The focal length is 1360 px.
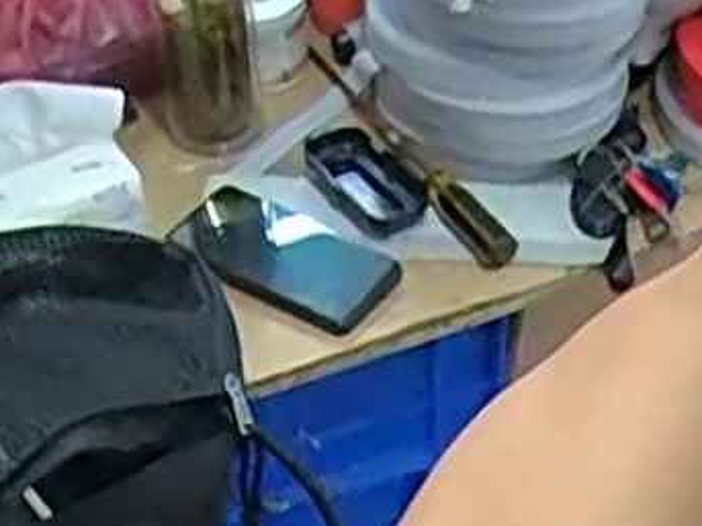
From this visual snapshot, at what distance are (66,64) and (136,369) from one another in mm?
612

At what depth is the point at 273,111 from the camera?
1.108 meters

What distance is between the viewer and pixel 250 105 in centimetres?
109.4

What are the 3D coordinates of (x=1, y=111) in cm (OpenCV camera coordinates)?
(-24.3, -10.5, 92.9)

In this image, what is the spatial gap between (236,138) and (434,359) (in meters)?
0.239

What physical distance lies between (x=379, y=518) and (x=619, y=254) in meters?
0.282

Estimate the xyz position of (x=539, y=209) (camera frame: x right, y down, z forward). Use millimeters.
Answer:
(137, -39, 1001)

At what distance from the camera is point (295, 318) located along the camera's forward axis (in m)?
0.876

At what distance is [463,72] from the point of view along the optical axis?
1003 mm

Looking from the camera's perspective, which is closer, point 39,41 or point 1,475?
point 1,475

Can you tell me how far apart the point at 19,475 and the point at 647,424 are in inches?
8.21

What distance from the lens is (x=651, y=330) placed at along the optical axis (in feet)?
1.043

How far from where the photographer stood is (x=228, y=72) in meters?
1.054

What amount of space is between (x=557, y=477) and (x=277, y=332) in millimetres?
588

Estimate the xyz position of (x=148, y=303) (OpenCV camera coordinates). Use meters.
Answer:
(-0.082, 0.017, 0.546)

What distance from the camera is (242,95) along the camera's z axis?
42.74 inches

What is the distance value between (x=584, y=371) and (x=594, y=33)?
720mm

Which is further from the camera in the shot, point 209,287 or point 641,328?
point 209,287

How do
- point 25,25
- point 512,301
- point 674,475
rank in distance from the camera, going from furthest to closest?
point 25,25, point 512,301, point 674,475

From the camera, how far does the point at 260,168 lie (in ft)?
3.436

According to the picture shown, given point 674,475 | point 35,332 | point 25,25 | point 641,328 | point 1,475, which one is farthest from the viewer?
point 25,25

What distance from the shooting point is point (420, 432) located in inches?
41.33
